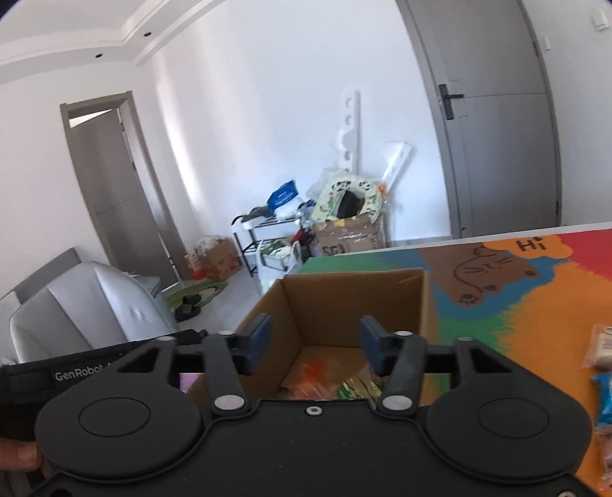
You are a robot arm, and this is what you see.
Please give distance of the orange-red snack packet located at (310, 377) from pixel (76, 208). Measure in metres. Round it. Number only. It may not be in the frame, in which case answer "not visible".
2.36
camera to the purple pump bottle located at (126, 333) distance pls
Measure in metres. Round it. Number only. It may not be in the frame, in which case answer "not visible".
not visible
Between the open cardboard box located at (344, 298) and pixel (75, 290), what's the distance in metres? Round it. Number only. It may not be in the frame, in which case answer "not visible".
0.78
Give a pixel on a grey chair, and its distance along the optical axis in metres. It may not be in the frame, in which case answer "not visible".
(96, 306), 0.63 meters
